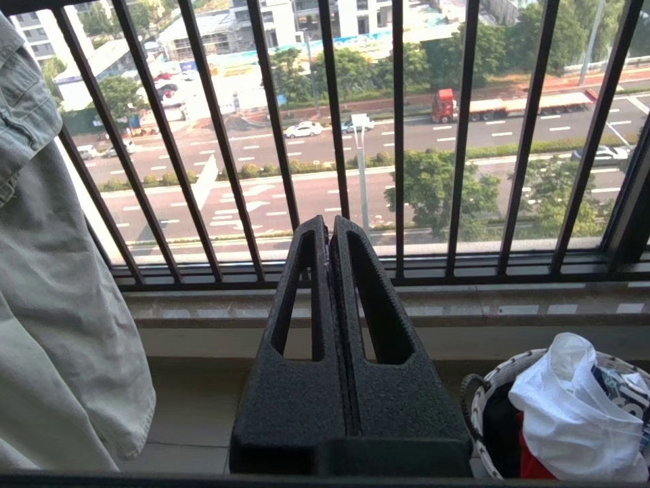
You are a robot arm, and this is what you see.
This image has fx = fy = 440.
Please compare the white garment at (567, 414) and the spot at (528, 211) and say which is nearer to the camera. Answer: The white garment at (567, 414).
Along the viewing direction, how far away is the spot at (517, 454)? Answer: 75.0 centimetres.
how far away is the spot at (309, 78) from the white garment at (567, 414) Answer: 69.1 centimetres.
